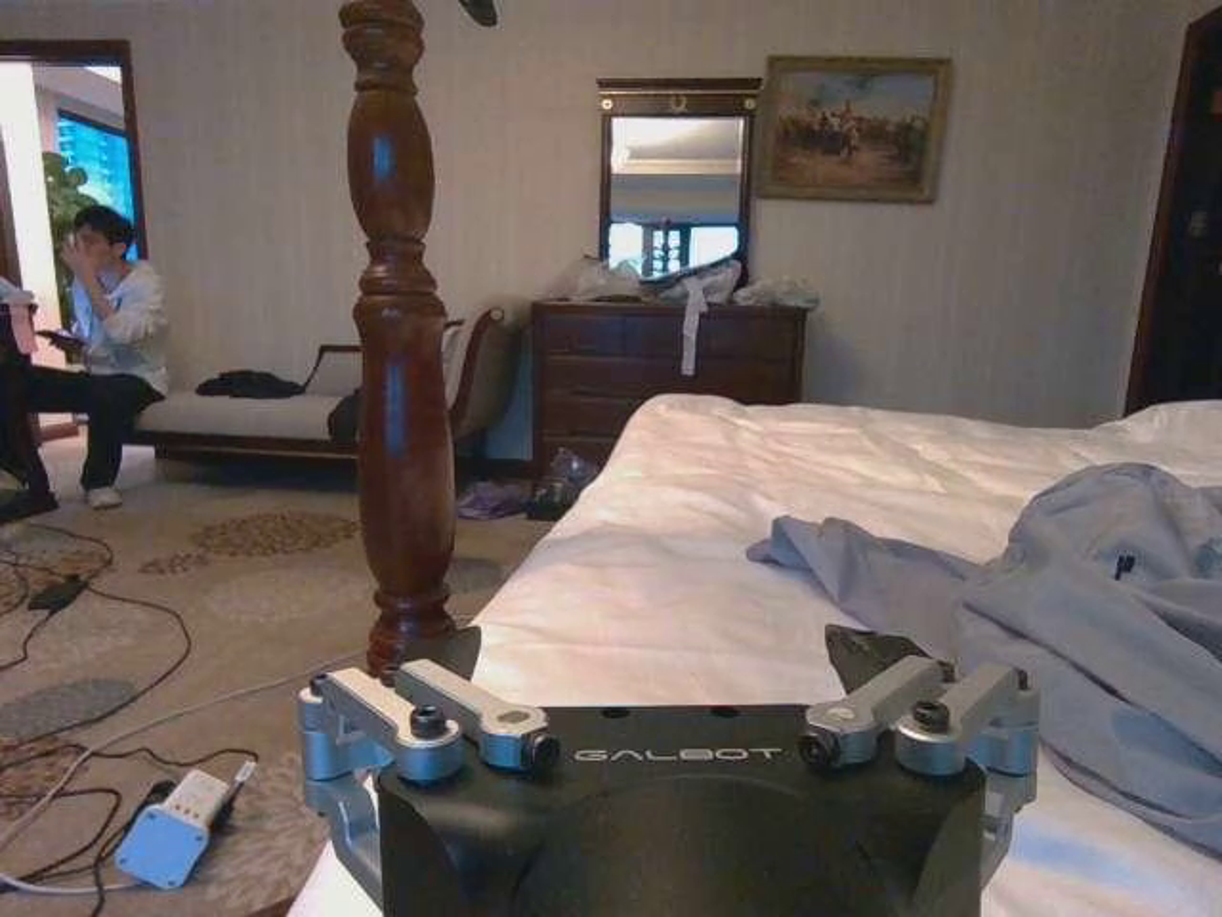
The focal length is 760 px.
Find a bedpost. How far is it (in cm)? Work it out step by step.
Location: (405, 467)
Opposite edges: (360, 338), (439, 335)
Size in the image = √((439 - 360)² + (338 - 335)²) = 79 px
Physical size ≈ 7.3 cm
Depth = focal length × physical size / size in the image = 760 × 7.3 / 79 = 70.2 cm
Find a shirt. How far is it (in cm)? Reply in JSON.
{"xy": [125, 344], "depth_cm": 319.2}
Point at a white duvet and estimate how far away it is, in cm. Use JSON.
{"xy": [638, 602], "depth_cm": 50.5}
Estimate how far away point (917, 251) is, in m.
3.492
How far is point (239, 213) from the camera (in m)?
3.787
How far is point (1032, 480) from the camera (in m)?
1.013
